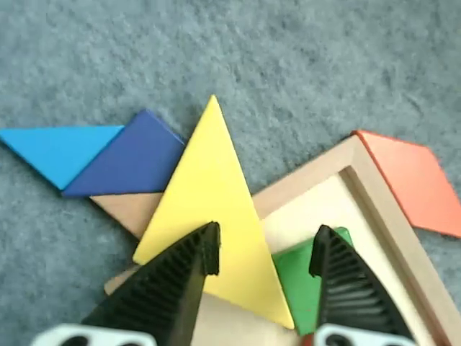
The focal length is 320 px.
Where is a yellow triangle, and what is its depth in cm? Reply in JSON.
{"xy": [207, 189], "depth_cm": 12.2}
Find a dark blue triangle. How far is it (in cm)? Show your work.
Pixel: (138, 162)
Edge pixels: (104, 149), (148, 192)
Span in the image = sqrt((148 - 104)^2 + (192 - 149)^2) = 62 px
Physical span ≈ 2.3 cm
Depth = focal length * physical span / span in the image = 320 * 2.3 / 62 = 11.9 cm
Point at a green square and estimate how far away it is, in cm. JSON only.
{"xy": [301, 287], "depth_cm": 13.2}
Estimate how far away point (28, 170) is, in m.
0.130
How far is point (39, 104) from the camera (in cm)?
13.0
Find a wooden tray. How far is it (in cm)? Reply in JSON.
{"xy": [340, 189], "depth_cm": 14.4}
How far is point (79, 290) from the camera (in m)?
0.132
